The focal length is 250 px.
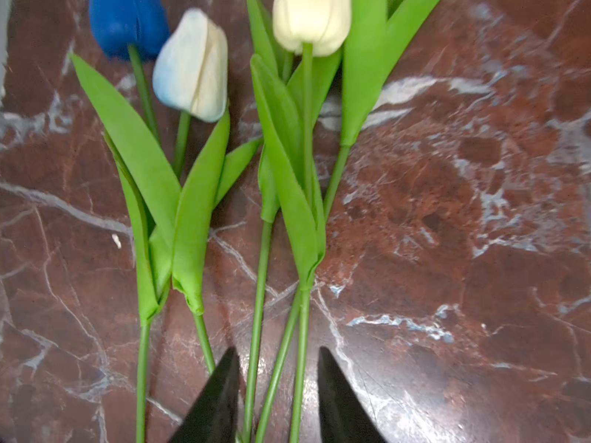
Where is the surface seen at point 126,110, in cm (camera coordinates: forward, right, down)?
(10.8, -7.8, -4.8)

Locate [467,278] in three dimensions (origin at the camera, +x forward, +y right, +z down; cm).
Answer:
(13.9, 9.0, 2.8)

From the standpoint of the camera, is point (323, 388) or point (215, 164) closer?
point (323, 388)

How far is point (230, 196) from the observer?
0.468ft

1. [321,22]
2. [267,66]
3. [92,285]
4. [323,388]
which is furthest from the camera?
[92,285]

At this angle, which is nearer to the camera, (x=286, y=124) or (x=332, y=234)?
(x=286, y=124)

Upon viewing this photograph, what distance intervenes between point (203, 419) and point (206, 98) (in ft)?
0.376

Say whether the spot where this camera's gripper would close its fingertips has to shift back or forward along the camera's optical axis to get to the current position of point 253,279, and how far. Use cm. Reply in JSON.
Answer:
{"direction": "forward", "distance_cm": 5.2}

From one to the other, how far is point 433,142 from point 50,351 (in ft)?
0.887

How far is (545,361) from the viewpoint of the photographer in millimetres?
140

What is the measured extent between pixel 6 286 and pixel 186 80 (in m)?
0.189

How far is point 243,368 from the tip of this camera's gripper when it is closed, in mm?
69

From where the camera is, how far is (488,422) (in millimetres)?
144

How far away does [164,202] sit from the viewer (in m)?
0.117

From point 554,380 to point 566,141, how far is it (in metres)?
0.115

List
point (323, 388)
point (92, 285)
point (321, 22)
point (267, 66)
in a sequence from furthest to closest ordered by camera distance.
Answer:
point (92, 285) → point (267, 66) → point (321, 22) → point (323, 388)

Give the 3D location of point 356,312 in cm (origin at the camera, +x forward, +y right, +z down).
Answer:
(14.3, 3.4, 4.8)

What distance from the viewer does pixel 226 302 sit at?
147 millimetres

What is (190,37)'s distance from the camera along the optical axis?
0.351 feet

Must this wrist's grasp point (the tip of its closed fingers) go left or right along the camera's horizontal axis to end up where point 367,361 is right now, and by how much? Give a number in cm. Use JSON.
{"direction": "right", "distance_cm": 4.8}

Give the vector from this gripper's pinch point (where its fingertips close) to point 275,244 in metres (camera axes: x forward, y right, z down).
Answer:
(0.049, -0.004, -0.038)

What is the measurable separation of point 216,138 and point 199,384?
0.140 meters

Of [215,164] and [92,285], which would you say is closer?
[215,164]

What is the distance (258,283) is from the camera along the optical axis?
14.0 centimetres

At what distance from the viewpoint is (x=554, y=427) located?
0.142m

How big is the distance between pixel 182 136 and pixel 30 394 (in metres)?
0.207

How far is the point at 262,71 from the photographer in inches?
4.79
